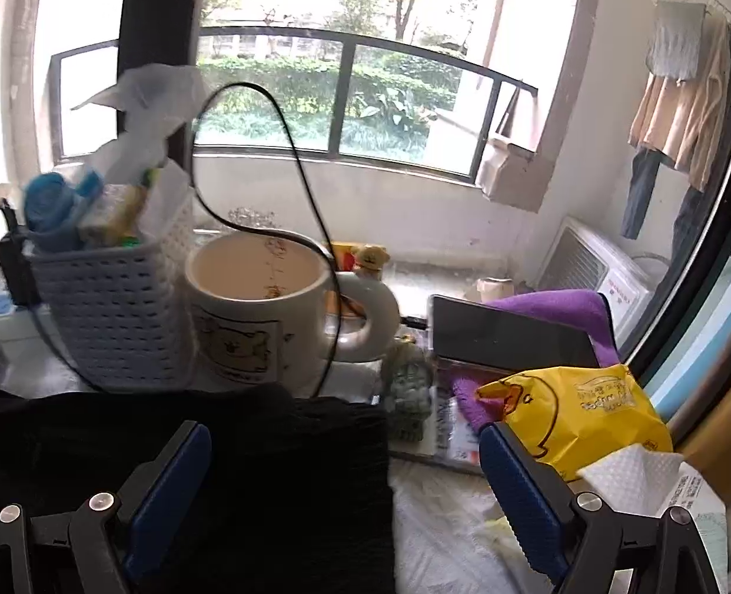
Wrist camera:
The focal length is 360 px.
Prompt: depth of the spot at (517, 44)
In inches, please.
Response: 54.6 inches

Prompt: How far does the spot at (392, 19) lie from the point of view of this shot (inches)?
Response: 51.2 inches

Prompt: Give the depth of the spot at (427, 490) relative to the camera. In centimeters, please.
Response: 18.9 centimeters

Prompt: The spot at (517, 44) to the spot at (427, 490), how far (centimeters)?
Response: 198.9 centimeters

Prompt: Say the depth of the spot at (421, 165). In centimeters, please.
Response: 180.4 centimeters

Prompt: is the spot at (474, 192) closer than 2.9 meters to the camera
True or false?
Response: true

